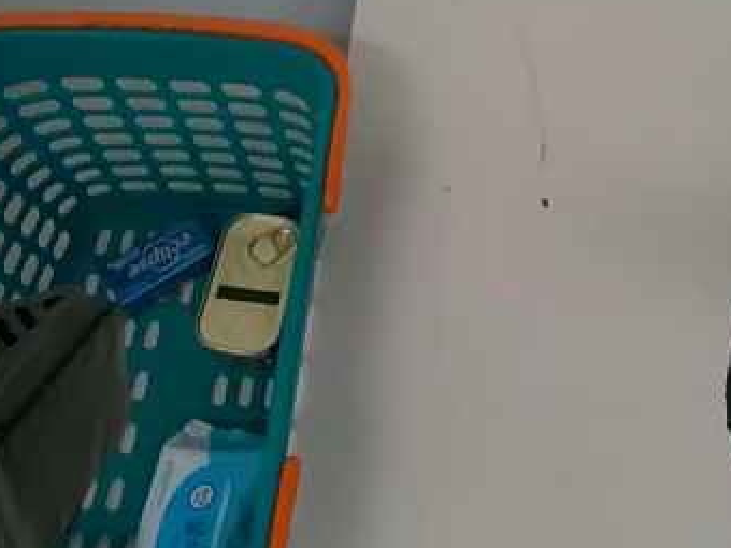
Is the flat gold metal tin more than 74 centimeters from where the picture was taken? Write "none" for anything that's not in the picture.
no
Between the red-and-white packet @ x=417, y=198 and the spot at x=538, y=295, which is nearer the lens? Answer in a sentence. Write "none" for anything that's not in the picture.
none
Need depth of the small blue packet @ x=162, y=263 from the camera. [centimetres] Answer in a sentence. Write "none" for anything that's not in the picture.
It's 63.2 centimeters away.
